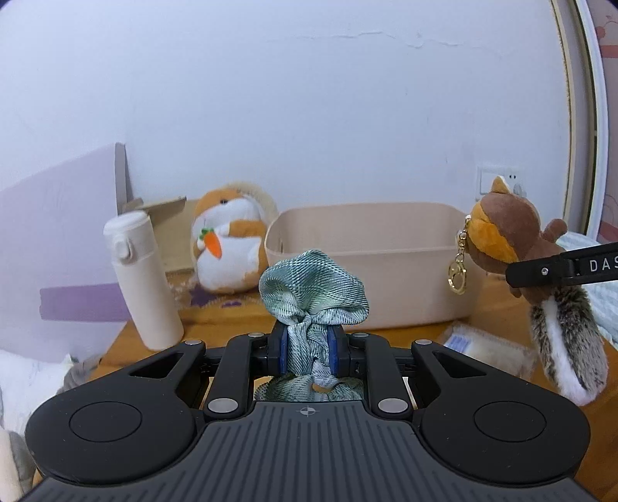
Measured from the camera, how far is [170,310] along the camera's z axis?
0.347 m

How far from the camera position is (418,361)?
8.7 cm

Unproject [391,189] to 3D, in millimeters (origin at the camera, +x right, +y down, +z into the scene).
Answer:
(178, -136, 591)

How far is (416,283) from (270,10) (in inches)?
22.53

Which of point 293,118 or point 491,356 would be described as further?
point 293,118

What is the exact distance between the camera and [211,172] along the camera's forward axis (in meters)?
0.553

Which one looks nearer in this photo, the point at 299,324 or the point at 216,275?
the point at 299,324

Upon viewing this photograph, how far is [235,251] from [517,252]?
1.192 ft

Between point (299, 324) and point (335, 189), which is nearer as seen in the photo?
point (299, 324)

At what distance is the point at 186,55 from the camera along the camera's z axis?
1.469 feet

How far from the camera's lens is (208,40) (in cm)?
44.0

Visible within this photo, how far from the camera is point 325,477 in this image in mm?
40

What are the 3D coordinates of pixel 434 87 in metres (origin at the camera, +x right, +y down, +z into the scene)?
(0.271, -0.356, 0.504)

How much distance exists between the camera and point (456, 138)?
0.550m

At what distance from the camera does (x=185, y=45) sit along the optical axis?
1.436 ft

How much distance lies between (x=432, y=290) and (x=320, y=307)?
9.45 inches

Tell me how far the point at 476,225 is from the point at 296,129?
435 mm

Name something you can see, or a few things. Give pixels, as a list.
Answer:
- key ring [458, 275]
